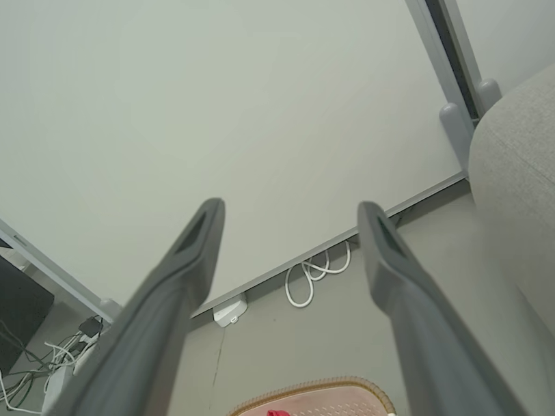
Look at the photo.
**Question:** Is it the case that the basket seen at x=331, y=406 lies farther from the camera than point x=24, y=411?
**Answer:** No.

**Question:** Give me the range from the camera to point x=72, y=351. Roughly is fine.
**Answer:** ~1295 millimeters.

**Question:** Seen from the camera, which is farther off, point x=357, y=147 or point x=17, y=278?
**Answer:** Point x=17, y=278.

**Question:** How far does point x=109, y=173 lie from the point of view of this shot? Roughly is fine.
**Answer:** ~712 millimeters.

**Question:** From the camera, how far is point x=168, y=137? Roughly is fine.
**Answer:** ~669 millimeters.

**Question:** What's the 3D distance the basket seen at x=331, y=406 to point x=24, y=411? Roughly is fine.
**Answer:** ~1315 millimeters.

